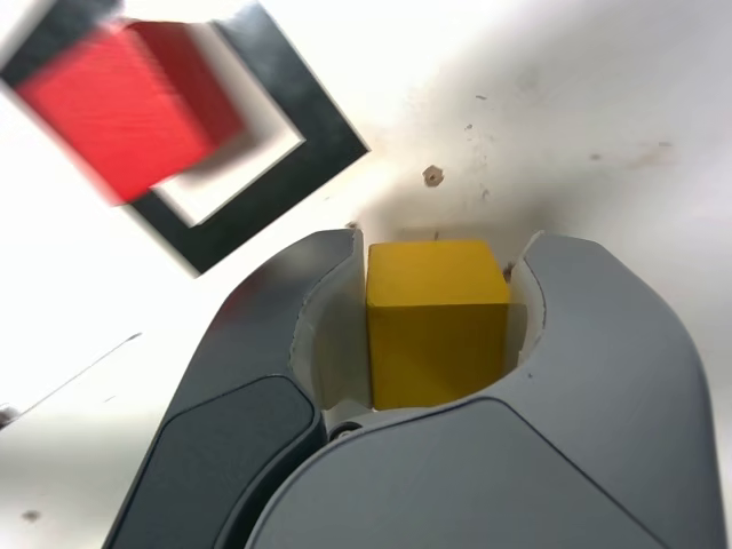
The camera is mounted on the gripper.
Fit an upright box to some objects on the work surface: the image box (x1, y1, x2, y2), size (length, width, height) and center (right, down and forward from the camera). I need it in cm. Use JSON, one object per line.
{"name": "red cube", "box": [16, 22, 245, 202], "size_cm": [4.1, 4.1, 4.1], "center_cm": [-7.1, -5.5, 14.7]}

